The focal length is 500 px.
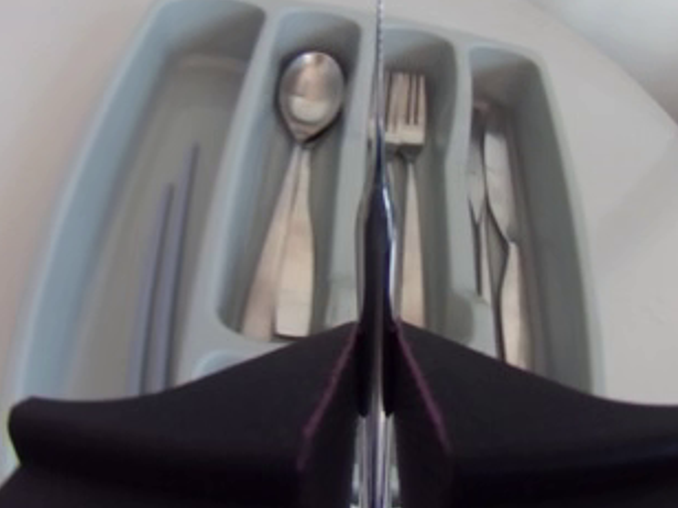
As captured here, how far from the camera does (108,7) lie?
0.374 metres

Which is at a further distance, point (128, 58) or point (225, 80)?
point (225, 80)

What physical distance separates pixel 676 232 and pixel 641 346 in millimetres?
121

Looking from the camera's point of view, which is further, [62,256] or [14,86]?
[14,86]

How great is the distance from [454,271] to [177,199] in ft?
0.551

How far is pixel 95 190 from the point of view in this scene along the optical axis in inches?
10.00

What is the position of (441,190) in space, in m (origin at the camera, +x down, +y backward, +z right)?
(-0.039, -0.299, 0.062)

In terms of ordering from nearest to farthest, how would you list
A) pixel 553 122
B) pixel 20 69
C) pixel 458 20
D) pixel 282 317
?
1. pixel 282 317
2. pixel 553 122
3. pixel 20 69
4. pixel 458 20

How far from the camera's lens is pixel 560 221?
27.5cm

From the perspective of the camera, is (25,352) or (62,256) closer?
(25,352)

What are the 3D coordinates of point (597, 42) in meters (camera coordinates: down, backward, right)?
(-0.288, -0.580, 0.356)

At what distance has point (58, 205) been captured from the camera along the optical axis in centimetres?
22.3

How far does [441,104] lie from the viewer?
324mm

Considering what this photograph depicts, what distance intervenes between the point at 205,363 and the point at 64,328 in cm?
8.8

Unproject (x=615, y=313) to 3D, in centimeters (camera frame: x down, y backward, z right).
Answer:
(4.4, -29.7, 18.3)

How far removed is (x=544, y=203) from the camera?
295 millimetres

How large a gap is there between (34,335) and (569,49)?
51.0cm

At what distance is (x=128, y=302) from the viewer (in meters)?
0.257

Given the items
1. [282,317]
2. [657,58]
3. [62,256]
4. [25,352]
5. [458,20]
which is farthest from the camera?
[657,58]

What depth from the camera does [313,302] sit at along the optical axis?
0.271 metres

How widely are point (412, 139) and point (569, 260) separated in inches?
5.27

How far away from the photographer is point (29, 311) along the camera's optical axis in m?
0.200

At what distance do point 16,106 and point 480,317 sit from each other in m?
0.349
